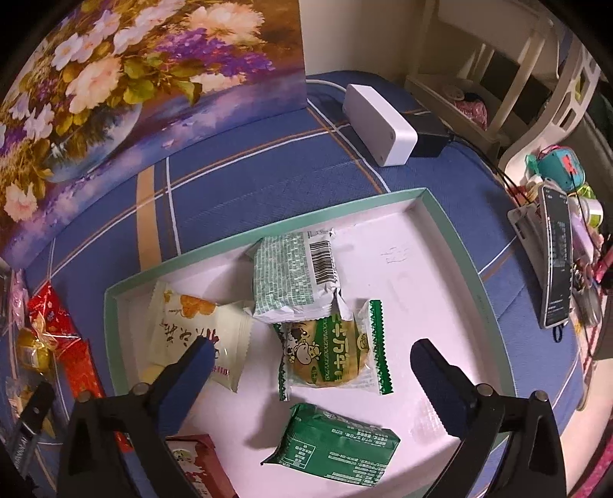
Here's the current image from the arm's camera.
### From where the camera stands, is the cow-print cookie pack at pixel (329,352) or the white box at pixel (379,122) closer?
The cow-print cookie pack

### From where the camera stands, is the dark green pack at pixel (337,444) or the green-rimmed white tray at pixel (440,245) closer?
The dark green pack

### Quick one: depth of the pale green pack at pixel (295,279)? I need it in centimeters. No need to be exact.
About 14cm

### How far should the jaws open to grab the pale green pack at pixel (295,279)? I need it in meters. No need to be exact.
About 0.05m

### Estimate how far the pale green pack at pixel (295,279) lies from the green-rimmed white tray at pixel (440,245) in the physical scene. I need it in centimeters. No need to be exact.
About 13cm

